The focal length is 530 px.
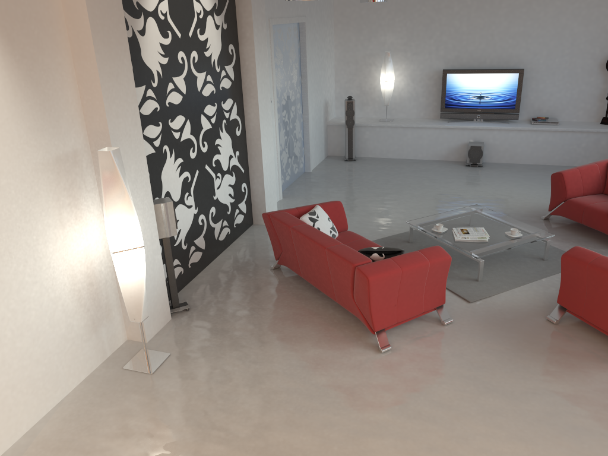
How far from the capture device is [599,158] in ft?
29.0

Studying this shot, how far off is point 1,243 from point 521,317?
13.7 feet

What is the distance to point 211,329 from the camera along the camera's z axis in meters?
4.73

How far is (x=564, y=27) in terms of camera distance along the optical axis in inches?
347

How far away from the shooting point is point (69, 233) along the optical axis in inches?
152

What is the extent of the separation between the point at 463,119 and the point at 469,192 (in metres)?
2.34

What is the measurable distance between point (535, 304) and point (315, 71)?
5773 mm

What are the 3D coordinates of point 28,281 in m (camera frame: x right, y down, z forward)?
(-1.85, 0.36, 3.54)

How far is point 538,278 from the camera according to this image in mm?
5377

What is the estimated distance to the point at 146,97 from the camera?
461cm

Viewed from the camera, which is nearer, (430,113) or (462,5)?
(462,5)

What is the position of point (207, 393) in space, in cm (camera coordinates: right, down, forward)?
(-72, 124, 394)

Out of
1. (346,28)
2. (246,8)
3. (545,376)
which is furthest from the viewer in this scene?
(346,28)

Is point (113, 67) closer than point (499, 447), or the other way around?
point (499, 447)

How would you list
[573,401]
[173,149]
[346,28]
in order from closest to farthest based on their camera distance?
[573,401]
[173,149]
[346,28]

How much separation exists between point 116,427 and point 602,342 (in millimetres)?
3836

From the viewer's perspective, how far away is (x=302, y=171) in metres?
9.19

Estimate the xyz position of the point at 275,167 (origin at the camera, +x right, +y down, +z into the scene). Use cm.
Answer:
(-42, -88, 768)

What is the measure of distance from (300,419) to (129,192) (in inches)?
79.2

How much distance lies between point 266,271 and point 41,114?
289 cm

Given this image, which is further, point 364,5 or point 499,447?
point 364,5

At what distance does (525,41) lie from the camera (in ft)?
29.7

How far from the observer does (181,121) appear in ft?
17.0
